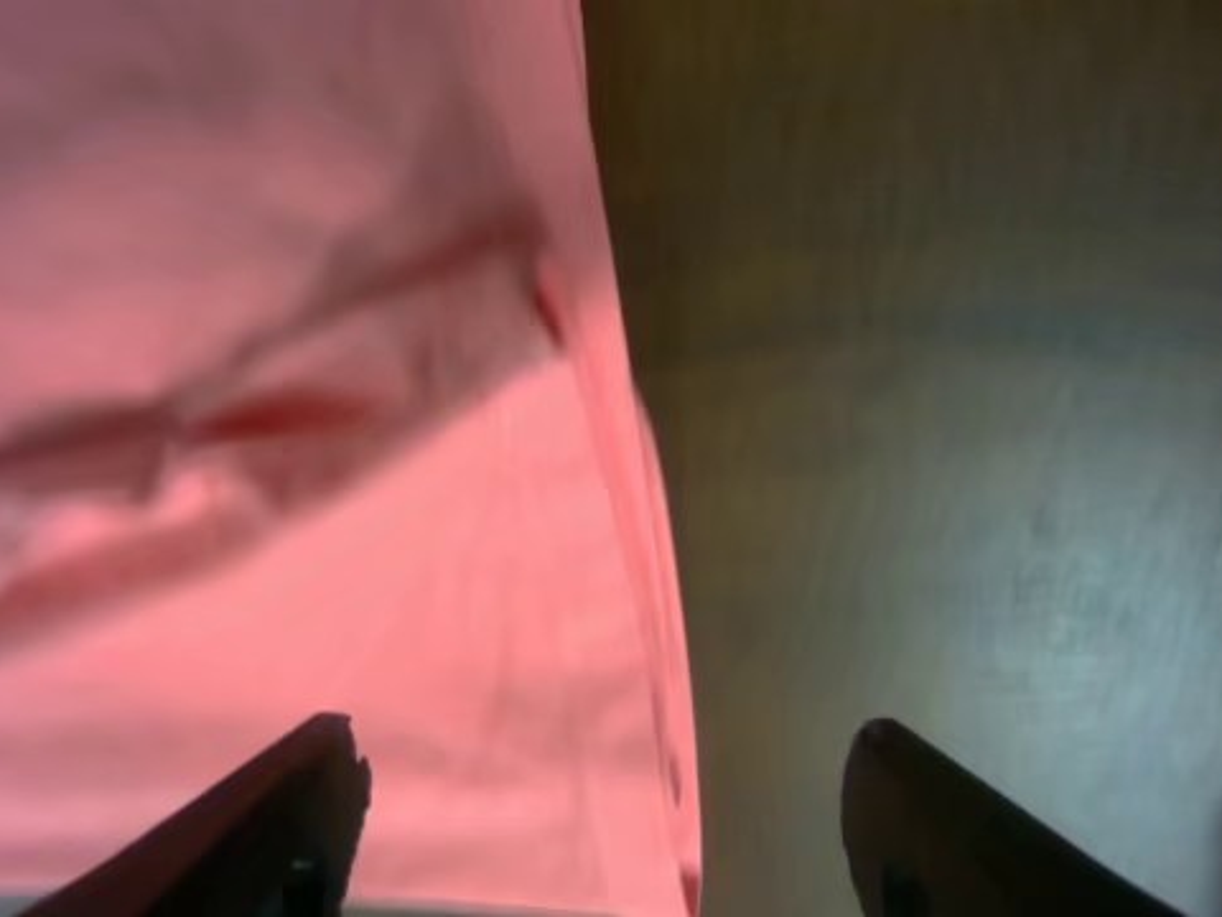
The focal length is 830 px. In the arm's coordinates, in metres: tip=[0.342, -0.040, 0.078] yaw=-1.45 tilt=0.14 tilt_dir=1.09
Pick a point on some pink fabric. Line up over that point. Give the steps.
Pink fabric: at (227, 472)
Where the gripper would land: (652, 478)
Offset right in the picture ≈ -0.099 m
Offset up in the picture ≈ -0.004 m
Picture right, in the arm's axes = (cos(yaw), sin(yaw)) = (cos(-1.45), sin(-1.45)) = (0.121, -0.993)
Picture up, in the arm's axes = (-sin(yaw), cos(yaw)) = (0.993, 0.121)
Move = offset right × picture right + offset up × picture up = -0.099 × (0.121, -0.993) + (-0.004) × (0.993, 0.121) = (-0.016, 0.098) m
Goal = tip + move = (0.342, -0.040) + (-0.016, 0.098) = (0.326, 0.058) m
Length of the move = √((-0.016)² + 0.098²) = 0.099 m
Already lined up (within 0.02 m)? 0.099 ≥ 0.02, so no
